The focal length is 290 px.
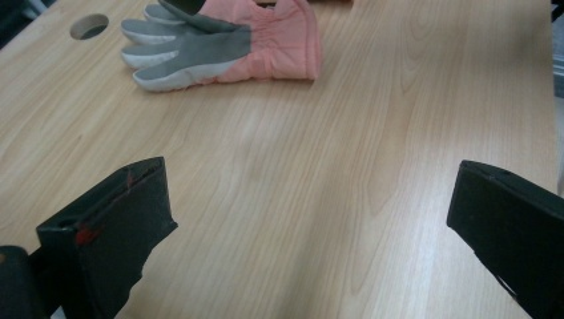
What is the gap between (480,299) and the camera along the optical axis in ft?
0.620

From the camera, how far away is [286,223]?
22.4cm

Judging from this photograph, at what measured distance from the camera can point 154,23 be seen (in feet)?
1.013

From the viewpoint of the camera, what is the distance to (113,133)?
0.281 metres

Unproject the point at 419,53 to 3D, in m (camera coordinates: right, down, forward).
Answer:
(0.142, -0.109, 0.296)

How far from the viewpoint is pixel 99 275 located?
0.200ft

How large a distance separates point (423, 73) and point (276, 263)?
228mm

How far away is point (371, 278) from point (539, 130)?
0.636 ft

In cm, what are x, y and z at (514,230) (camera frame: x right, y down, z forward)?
(5.6, 1.7, 6.9)

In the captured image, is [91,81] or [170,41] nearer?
[170,41]

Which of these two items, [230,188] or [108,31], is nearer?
[230,188]

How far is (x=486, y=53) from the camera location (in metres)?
0.289

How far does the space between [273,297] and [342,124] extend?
6.11 inches

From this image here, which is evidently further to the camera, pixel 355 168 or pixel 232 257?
pixel 355 168

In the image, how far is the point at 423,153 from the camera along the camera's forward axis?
0.795 feet

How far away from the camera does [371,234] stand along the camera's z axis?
21.4 cm

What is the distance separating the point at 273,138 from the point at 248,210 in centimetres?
7.0

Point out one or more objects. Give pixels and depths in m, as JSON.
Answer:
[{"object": "glove", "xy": [226, 44], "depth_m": 0.273}]
